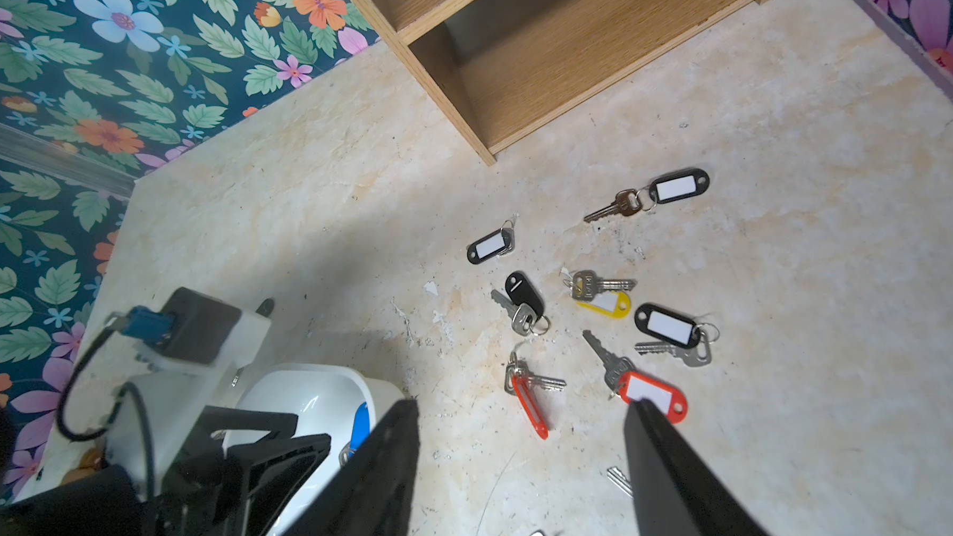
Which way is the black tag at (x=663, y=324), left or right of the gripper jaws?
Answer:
Right!
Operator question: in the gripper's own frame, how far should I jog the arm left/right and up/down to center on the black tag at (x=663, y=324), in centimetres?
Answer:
Shift 11.6 cm to the right and 10.5 cm down.
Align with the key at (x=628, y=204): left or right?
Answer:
From what I can see, right.
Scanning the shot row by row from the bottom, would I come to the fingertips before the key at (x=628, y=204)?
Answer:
Yes.
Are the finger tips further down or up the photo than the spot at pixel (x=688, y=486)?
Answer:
In the photo, the finger tips appear further up.
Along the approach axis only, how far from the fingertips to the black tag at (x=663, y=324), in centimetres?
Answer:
Around 15.1 cm to go.
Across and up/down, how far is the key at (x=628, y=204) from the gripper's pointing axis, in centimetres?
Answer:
In the gripper's frame, pointing the fingers straight at the key at (x=628, y=204) calls for a shift of 10.4 cm to the right and 4.8 cm down.
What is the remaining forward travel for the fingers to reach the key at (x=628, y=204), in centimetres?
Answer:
23.2 cm or so.
